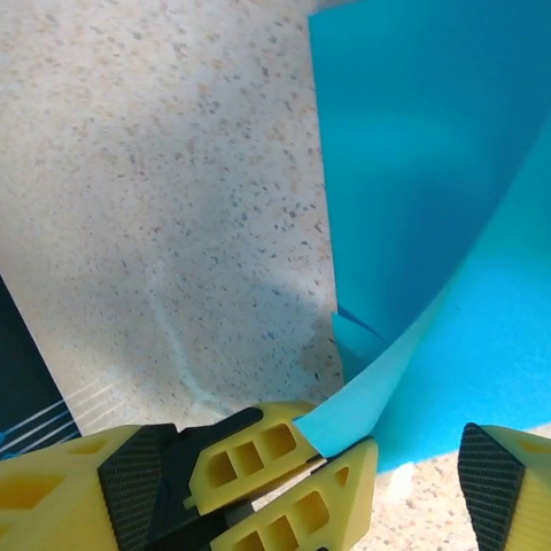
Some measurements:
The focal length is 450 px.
From the fingertips, the distance to the paper at 473,230 comes to seventy-four millimetres.
